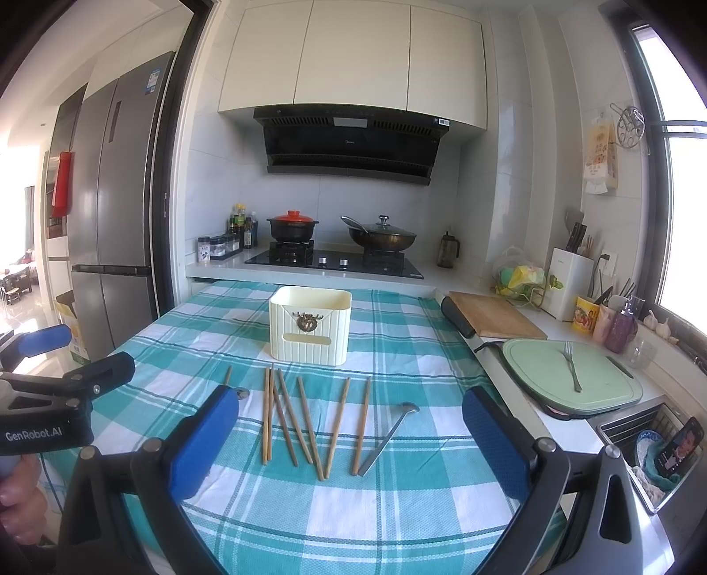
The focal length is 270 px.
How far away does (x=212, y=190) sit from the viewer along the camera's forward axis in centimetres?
111.1

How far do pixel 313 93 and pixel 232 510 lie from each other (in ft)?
4.447

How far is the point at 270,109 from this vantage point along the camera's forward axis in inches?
37.33

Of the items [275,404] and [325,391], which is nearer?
[275,404]

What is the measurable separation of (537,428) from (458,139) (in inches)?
56.31

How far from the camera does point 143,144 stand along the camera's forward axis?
754 mm

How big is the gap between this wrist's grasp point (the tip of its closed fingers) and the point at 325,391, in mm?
363

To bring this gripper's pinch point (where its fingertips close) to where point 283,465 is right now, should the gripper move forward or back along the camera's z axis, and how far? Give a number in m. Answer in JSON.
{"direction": "forward", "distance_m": 0.176}

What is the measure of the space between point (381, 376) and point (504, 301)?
22.87 inches

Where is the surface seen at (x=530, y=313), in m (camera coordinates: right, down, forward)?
(0.637, 0.027, 0.805)

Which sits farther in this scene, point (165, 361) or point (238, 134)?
point (238, 134)

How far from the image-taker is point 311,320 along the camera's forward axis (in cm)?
51.4

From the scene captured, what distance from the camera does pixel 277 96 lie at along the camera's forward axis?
91.9 cm

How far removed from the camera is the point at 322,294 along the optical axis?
0.622m

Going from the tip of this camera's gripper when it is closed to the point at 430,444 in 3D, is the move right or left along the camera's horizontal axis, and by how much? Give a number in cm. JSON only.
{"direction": "right", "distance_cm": 12.2}

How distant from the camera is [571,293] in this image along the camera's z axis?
72.4 centimetres

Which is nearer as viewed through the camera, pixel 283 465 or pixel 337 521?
pixel 337 521

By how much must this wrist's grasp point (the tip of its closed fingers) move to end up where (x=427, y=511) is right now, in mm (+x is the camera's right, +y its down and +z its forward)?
(93, 212, 120)

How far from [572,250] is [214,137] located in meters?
1.575

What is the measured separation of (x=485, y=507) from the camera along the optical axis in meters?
0.244

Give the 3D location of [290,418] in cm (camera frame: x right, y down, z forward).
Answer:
(-9.3, 17.7, 39.7)

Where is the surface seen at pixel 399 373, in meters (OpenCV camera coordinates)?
(0.103, 0.138, 0.540)

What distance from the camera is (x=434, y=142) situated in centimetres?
113.0

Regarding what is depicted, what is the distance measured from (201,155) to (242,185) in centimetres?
48.3

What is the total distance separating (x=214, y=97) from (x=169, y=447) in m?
1.406

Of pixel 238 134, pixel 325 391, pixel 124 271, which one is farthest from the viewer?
pixel 238 134

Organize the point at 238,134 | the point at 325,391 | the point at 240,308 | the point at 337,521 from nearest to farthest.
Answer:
the point at 337,521
the point at 325,391
the point at 240,308
the point at 238,134
